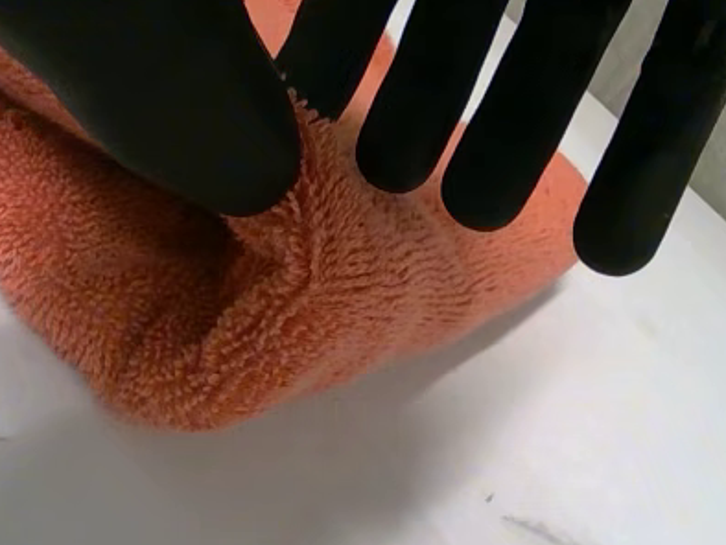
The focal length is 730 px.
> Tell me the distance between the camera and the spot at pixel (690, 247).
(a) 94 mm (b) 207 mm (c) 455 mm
c
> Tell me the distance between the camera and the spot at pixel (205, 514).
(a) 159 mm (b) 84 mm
a
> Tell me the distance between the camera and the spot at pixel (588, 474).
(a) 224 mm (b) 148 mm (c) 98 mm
a
